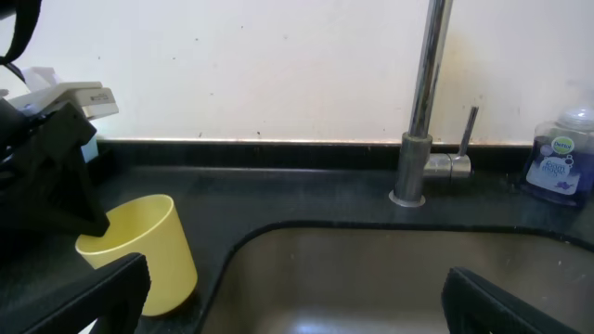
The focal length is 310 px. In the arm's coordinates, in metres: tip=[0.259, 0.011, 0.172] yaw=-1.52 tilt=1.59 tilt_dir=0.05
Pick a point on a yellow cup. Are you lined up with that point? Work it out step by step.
Yellow cup: at (158, 241)
Going straight down, the gripper lands: below the image
Offset right in the image ~ -0.108 m
Offset up in the image ~ 0.103 m
Image right, in the arm's axes = (cos(yaw), sin(yaw)) = (cos(-1.52), sin(-1.52)) = (0.051, -0.999)
Image up, in the arm's axes = (-sin(yaw), cos(yaw)) = (0.999, 0.051)
Move = offset right * image right + offset up * image up = -0.108 * (0.051, -0.999) + 0.103 * (0.999, 0.051) = (0.097, 0.113) m
New position = tip + move = (0.259, 0.011) + (0.097, 0.113) = (0.356, 0.124) m
Length of the move = sqrt(0.097**2 + 0.113**2) = 0.149 m
Lined up (within 0.02 m)? 0.149 >= 0.02, so no
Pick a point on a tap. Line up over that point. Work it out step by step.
Tap: at (421, 165)
Going straight down, the gripper lands: below the image
Offset right in the image ~ 0.149 m
Offset up in the image ~ 0.277 m
Image right, in the arm's axes = (cos(yaw), sin(yaw)) = (cos(-1.52), sin(-1.52)) = (0.051, -0.999)
Image up, in the arm's axes = (-sin(yaw), cos(yaw)) = (0.999, 0.051)
Move = offset right * image right + offset up * image up = 0.149 * (0.051, -0.999) + 0.277 * (0.999, 0.051) = (0.284, -0.135) m
New position = tip + move = (0.259, 0.011) + (0.284, -0.135) = (0.543, -0.124) m
Length of the move = sqrt(0.284**2 + (-0.135)**2) = 0.314 m
Lined up before moving (within 0.02 m)? 0.314 >= 0.02, so no
